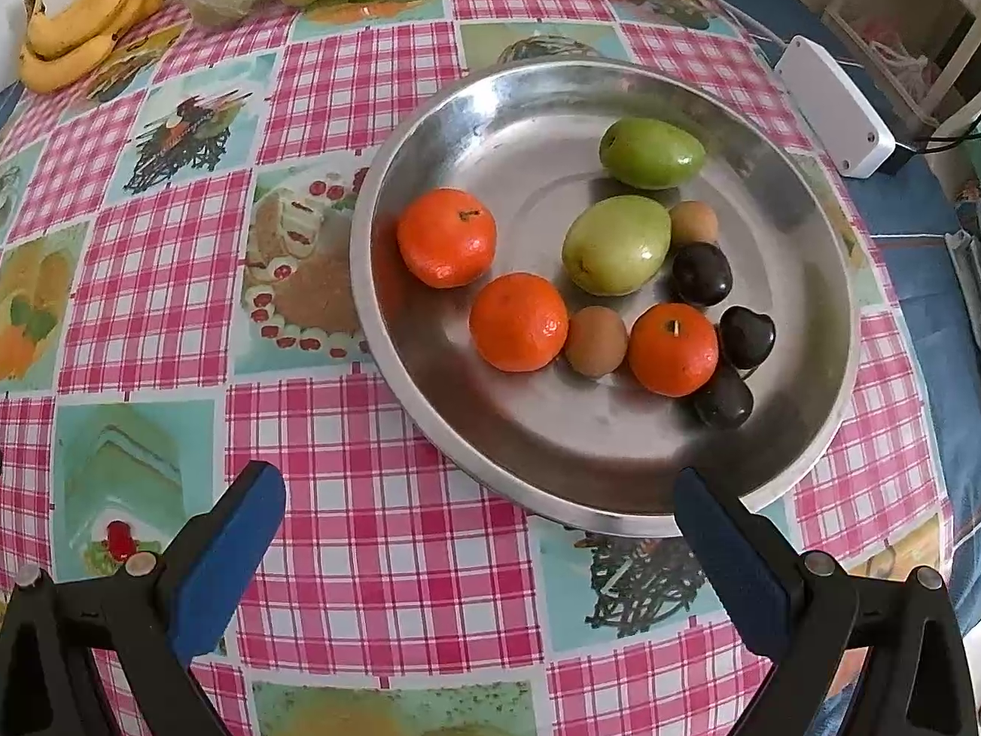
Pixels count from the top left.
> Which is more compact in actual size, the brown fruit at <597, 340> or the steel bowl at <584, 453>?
brown fruit
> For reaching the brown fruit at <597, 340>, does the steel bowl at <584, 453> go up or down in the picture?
up
